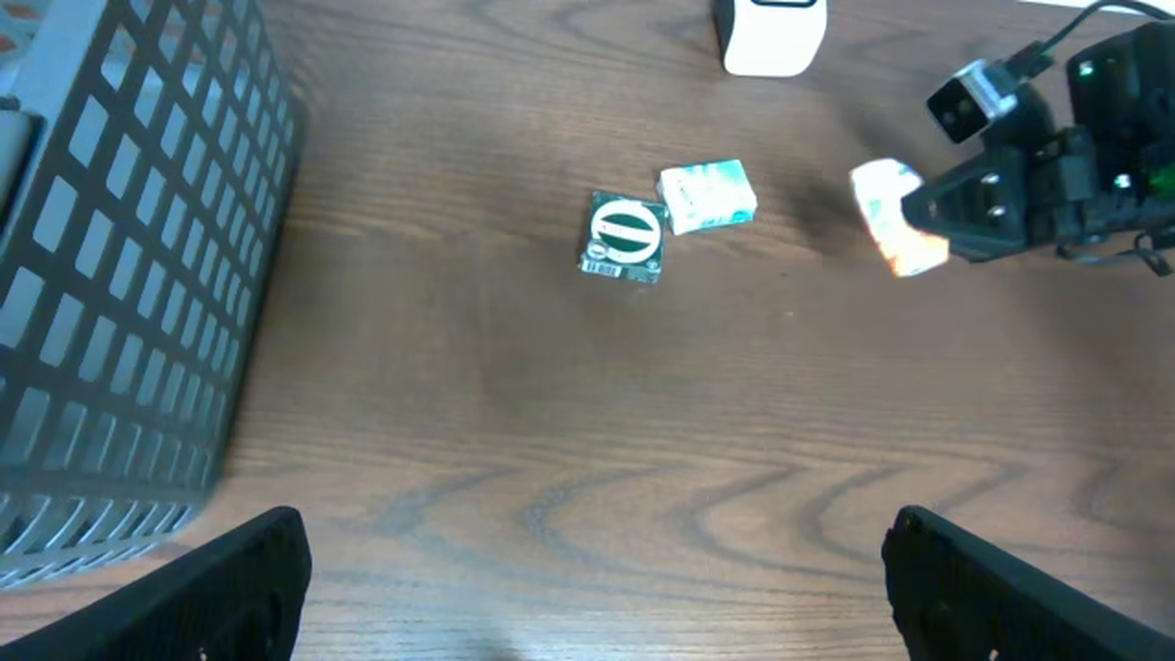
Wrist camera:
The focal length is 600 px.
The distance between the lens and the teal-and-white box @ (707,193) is 49 cm.
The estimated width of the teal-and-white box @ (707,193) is 5 cm.
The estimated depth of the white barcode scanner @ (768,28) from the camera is 54 cm.
